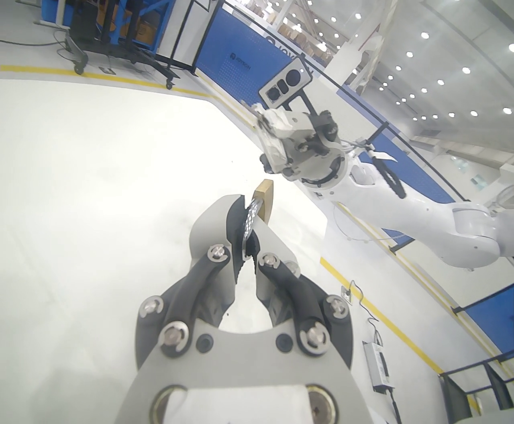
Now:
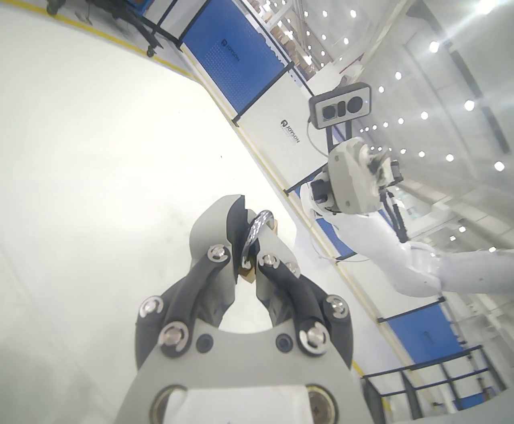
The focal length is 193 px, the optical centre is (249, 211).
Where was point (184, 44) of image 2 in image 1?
[197, 69]
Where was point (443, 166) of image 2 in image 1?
[503, 121]
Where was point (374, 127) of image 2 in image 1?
[411, 96]
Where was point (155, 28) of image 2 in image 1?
[169, 62]
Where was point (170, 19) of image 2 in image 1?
[180, 49]
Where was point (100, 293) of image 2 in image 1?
[116, 290]
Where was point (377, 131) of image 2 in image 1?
[416, 99]
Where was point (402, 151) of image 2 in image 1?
[451, 114]
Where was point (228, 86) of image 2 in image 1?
[245, 95]
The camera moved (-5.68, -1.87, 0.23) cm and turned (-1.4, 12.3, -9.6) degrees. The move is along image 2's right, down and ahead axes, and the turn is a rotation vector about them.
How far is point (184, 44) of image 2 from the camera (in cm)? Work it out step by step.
Same point in image 1: (197, 69)
Lens distortion: too large to triangulate
Estimated depth ≈ 275.6 cm
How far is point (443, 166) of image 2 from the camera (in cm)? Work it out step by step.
Same point in image 1: (503, 121)
Lens distortion: too large to triangulate
Estimated depth ≈ 401.2 cm
